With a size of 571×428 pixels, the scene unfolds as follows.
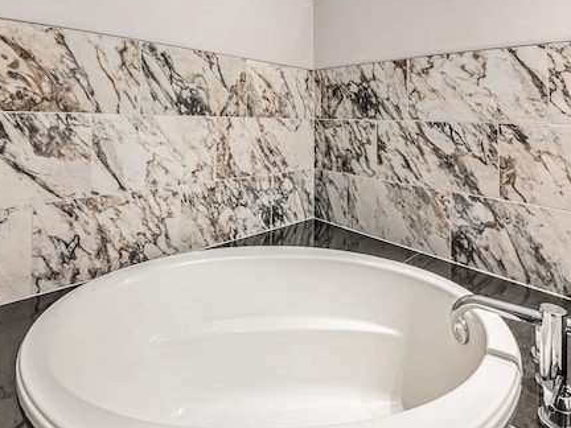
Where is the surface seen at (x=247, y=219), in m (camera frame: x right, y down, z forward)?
(-0.17, 0.03, 1.99)

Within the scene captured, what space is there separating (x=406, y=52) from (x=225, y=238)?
3.46ft

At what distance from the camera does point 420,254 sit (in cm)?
183

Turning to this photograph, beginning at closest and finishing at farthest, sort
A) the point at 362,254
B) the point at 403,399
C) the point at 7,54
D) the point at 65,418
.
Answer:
the point at 65,418, the point at 7,54, the point at 403,399, the point at 362,254

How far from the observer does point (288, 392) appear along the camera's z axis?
1.56 meters

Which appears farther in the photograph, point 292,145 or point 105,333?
point 292,145

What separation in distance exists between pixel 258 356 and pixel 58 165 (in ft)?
3.00

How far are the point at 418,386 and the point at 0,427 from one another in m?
1.12

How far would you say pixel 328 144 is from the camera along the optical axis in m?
2.23

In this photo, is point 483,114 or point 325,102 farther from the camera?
point 325,102

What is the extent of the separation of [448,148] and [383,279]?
565 mm

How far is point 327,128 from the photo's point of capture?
2228 millimetres

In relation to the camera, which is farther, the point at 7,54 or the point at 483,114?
the point at 483,114

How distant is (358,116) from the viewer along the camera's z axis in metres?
2.05

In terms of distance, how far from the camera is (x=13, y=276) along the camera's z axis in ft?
4.15

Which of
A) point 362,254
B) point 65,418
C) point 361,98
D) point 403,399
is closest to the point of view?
point 65,418

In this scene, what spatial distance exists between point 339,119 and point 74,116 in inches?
47.5

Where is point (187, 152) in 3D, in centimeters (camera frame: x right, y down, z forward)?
(-38, -23, 171)

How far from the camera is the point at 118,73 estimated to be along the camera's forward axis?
1.48 meters

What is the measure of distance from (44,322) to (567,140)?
1.54 metres

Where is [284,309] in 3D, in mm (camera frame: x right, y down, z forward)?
(-4, 357, 1664)

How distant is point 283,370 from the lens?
1581 mm

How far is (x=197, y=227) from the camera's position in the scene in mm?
1773
